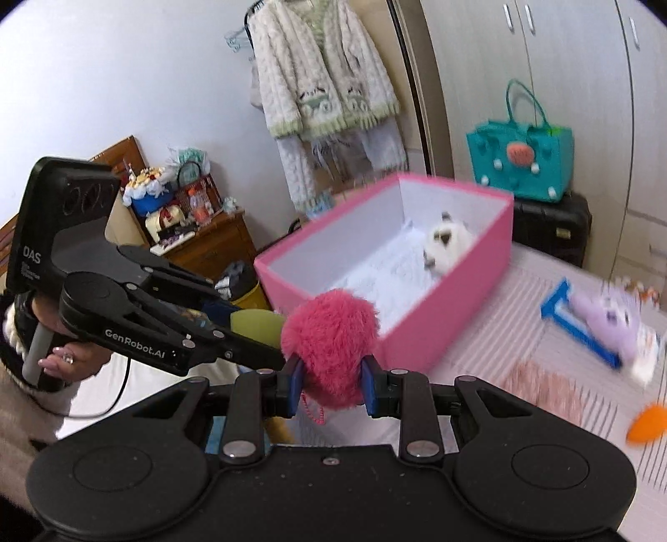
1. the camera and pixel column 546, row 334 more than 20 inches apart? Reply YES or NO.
NO.
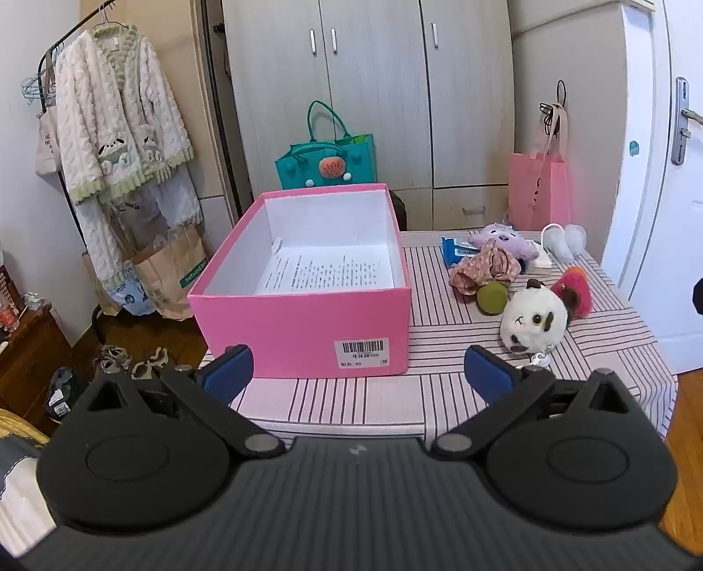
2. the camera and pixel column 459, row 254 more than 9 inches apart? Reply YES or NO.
YES.
